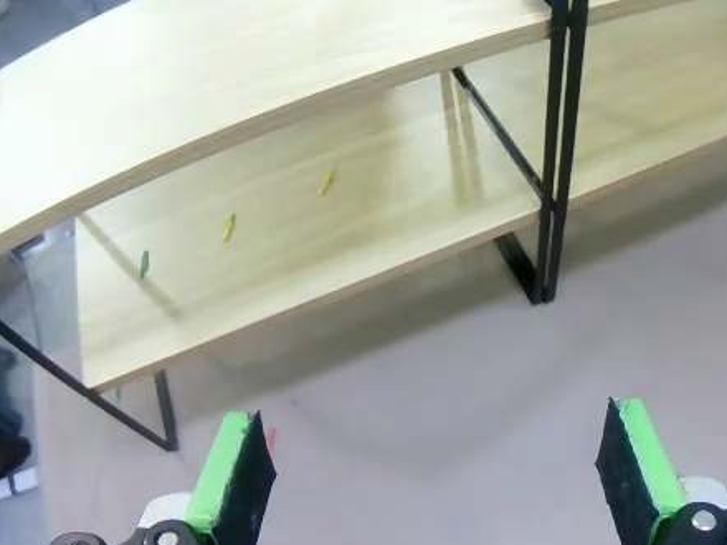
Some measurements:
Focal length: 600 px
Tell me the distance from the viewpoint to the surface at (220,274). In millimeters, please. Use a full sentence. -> In this image, the depth of the surface at (220,274) is roughly 486 millimeters.
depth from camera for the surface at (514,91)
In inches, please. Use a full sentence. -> The surface at (514,91) lies at roughly 21.0 inches from the camera.
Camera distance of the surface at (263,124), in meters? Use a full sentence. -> From where the picture was taken, the surface at (263,124) is about 0.313 meters away.
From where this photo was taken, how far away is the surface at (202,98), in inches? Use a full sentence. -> The z-distance from the camera to the surface at (202,98) is 12.8 inches.
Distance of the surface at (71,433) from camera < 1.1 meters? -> Yes
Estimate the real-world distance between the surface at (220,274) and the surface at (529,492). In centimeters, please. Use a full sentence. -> Going straight from the surface at (220,274) to the surface at (529,492) covers 32.8 centimeters.
